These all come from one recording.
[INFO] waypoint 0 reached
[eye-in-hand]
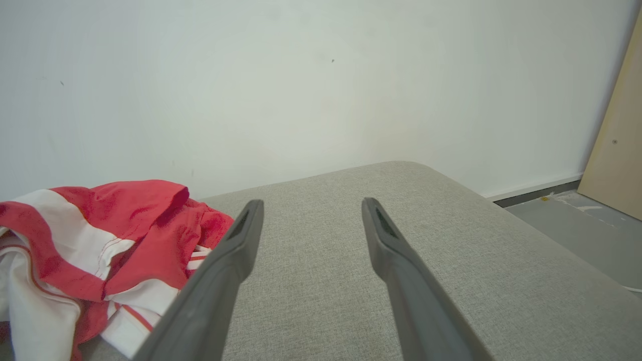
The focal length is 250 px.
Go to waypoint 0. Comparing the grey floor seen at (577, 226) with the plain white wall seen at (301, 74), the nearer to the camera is the plain white wall.
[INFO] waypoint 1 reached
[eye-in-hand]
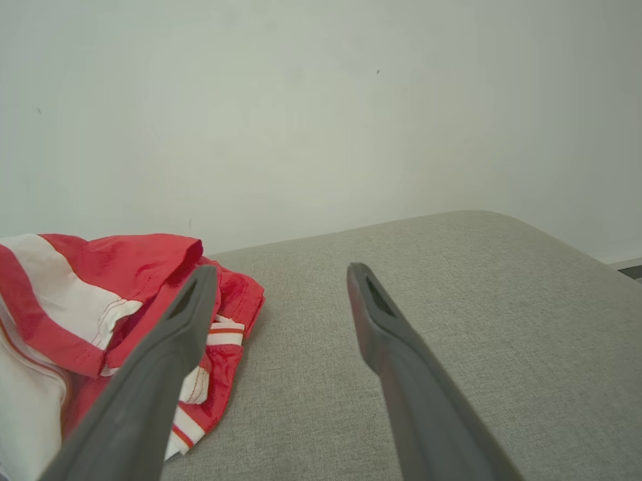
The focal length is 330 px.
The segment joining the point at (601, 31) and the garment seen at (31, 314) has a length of 34.2 inches.
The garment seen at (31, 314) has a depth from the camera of 7.7 inches.
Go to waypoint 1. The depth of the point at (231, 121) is 22.4 inches.
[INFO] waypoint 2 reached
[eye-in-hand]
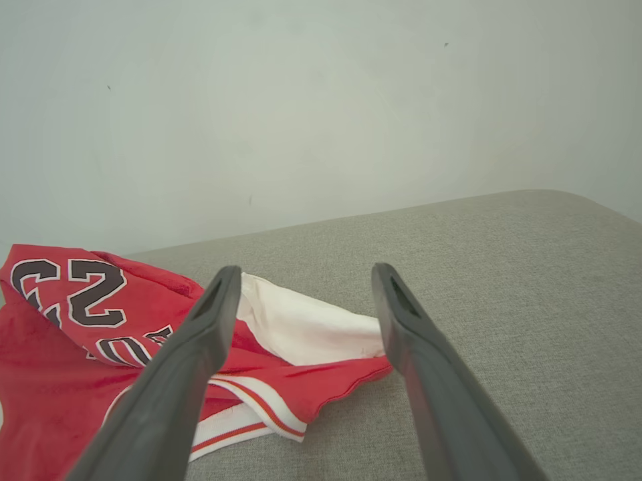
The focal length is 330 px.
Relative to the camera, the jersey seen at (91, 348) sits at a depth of 8.9 inches.
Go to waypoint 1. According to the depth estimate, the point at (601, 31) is 23.1 inches from the camera.
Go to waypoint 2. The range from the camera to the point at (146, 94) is 23.0 inches.
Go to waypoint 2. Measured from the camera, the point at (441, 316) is 10.0 inches away.
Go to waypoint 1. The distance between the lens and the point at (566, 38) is 23.1 inches.
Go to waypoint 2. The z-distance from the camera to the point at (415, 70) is 22.1 inches.
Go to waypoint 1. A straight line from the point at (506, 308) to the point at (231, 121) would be 19.5 inches long.
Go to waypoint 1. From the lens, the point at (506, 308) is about 11.2 inches away.
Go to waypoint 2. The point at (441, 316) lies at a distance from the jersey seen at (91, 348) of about 10.3 inches.
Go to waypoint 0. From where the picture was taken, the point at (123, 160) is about 22.0 inches away.
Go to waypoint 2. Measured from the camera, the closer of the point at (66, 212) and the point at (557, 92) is the point at (557, 92).
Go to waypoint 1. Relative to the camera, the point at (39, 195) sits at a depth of 22.2 inches.
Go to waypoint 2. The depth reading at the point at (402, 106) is 22.9 inches.
